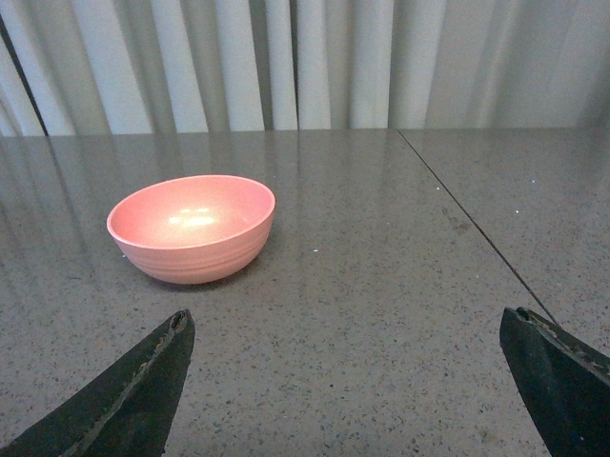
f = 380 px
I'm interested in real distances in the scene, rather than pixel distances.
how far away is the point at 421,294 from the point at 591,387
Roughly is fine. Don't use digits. Twenty-three centimetres.
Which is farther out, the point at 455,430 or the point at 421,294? The point at 421,294.
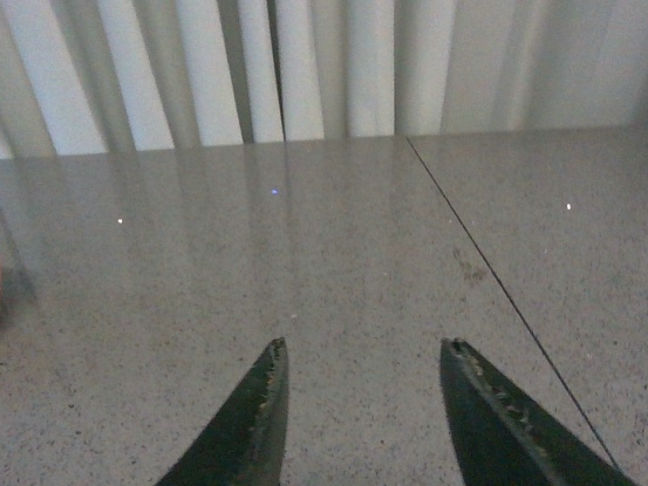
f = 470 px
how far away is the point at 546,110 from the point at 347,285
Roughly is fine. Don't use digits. Fifty-six centimetres.
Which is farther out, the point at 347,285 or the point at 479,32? The point at 479,32.
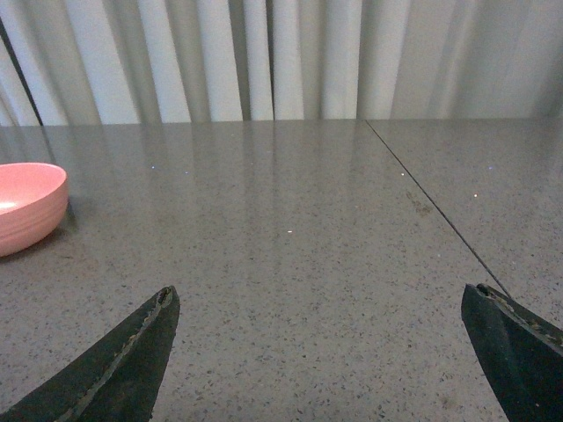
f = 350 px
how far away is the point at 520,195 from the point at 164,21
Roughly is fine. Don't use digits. Sixty-three centimetres.
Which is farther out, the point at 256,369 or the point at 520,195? The point at 520,195.
